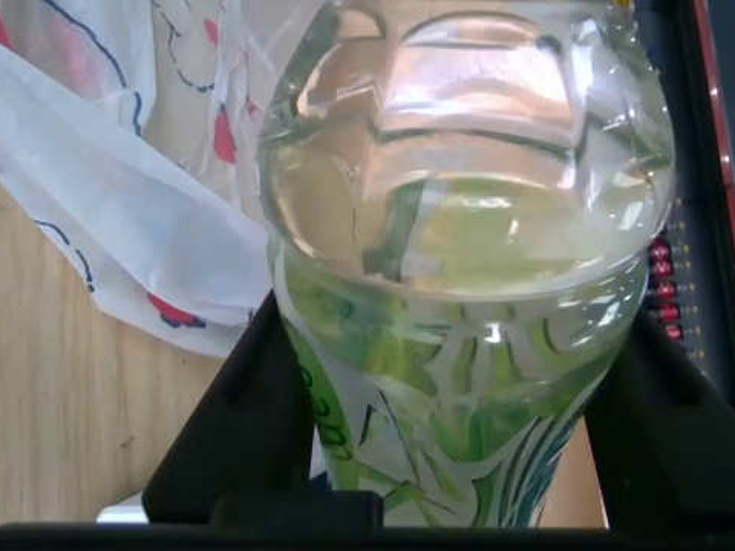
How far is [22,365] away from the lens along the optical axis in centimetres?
15.6

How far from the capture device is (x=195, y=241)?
0.595 ft

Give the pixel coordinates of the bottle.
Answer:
[473,262]

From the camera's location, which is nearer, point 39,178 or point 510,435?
point 510,435

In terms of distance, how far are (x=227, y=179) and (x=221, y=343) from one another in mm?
90

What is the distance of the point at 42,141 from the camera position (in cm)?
13.8

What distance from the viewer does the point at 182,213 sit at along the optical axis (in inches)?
6.85

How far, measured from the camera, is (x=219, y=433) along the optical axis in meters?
0.077

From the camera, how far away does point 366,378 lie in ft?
0.251

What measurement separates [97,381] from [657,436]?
17.1cm

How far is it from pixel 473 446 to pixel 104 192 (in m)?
0.131

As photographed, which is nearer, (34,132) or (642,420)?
(642,420)

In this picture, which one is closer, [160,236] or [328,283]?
[328,283]

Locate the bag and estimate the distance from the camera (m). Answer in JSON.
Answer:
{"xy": [89, 169], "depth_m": 0.149}

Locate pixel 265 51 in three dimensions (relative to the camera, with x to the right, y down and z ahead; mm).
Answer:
(-61, -136, 310)

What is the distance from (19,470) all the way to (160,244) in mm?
76

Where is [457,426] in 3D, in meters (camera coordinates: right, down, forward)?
(0.014, 0.024, 0.078)

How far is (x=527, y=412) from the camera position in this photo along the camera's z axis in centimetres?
7.8

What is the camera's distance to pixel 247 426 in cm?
7.8
